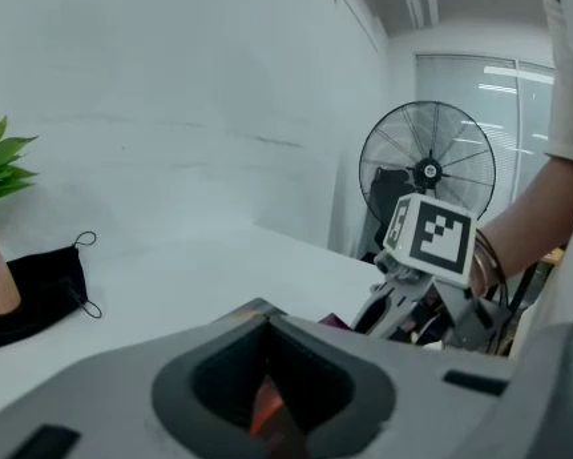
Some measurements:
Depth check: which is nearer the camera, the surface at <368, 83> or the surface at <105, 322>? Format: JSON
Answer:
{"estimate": "surface at <105, 322>"}
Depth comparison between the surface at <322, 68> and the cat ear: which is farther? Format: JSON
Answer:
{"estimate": null}
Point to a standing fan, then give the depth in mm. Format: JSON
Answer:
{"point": [430, 170], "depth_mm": 973}
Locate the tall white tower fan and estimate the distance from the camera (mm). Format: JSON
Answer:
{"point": null, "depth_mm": null}
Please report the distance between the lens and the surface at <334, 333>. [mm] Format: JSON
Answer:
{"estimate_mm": 90}
